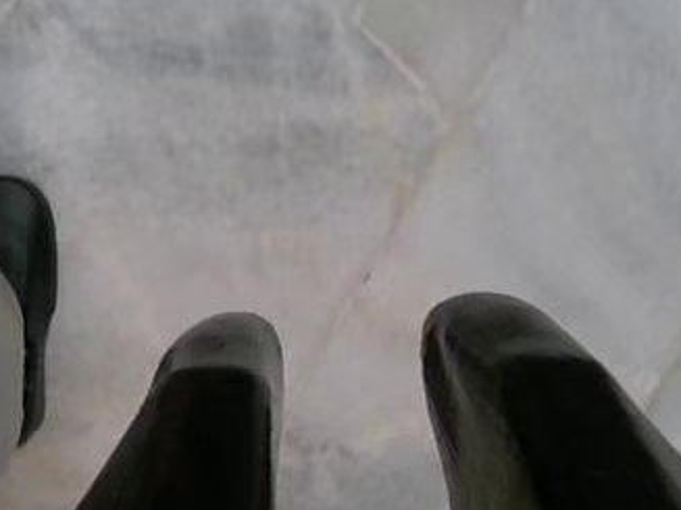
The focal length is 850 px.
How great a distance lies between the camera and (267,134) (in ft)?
2.045

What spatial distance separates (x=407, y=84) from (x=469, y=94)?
50mm

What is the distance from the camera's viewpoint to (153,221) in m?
0.611

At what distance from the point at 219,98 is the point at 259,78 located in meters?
0.032

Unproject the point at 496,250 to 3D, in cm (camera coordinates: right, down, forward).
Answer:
(12.0, -0.2, 68.8)

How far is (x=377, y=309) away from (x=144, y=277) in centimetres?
18.3

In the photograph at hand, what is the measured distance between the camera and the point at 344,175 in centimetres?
64.3

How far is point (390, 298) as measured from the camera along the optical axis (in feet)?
2.195

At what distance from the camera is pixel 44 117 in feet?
1.905

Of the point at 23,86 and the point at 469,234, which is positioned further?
the point at 469,234

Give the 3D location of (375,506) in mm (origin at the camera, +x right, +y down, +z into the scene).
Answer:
(29, 208, 694)

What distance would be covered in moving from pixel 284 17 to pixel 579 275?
31.5 centimetres

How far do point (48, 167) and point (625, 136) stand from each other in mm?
444

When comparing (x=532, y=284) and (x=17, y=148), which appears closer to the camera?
(x=17, y=148)

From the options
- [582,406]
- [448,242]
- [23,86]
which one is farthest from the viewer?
[448,242]

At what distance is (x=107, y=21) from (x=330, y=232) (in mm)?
220

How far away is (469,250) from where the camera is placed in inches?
26.81

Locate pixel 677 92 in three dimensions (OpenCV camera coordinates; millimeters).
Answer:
(259, -124, 709)

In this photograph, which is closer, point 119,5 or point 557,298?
point 119,5

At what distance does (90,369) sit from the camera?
24.21 inches

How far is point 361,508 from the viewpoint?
0.690 meters

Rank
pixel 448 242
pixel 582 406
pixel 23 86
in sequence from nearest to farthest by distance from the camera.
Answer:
pixel 582 406 → pixel 23 86 → pixel 448 242

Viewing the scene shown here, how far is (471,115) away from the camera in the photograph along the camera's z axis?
66.3cm
